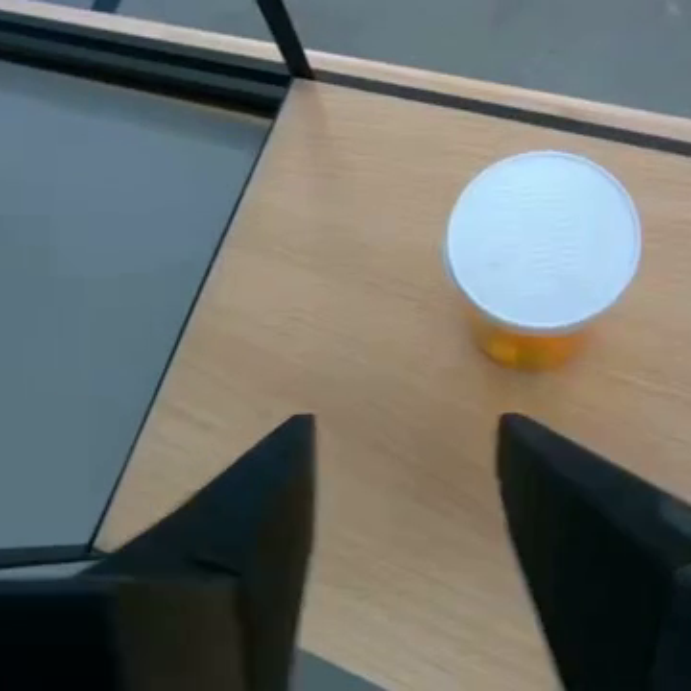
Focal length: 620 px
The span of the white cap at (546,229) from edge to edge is 4.4 centimeters.
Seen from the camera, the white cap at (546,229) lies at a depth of 14.7 centimeters.
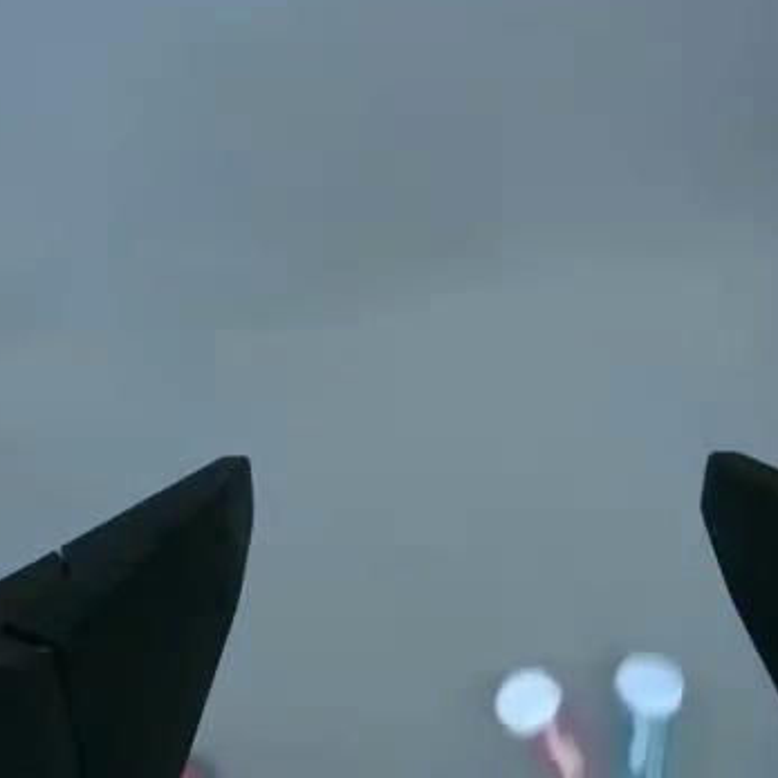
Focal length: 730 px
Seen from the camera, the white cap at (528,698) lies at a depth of 31.0 centimeters.
